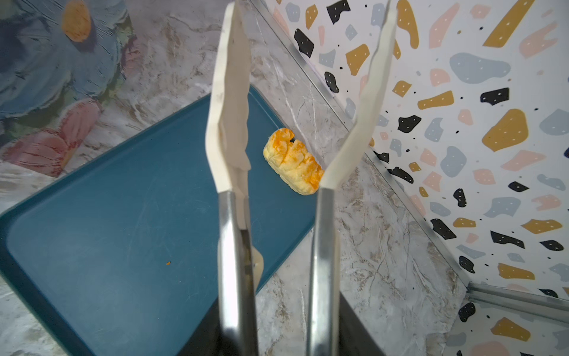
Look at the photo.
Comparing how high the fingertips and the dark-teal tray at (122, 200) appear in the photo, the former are lower.
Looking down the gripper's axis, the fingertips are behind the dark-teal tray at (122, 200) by 6 inches.
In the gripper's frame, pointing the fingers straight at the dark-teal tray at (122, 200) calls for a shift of 8 inches to the left and 2 inches down.
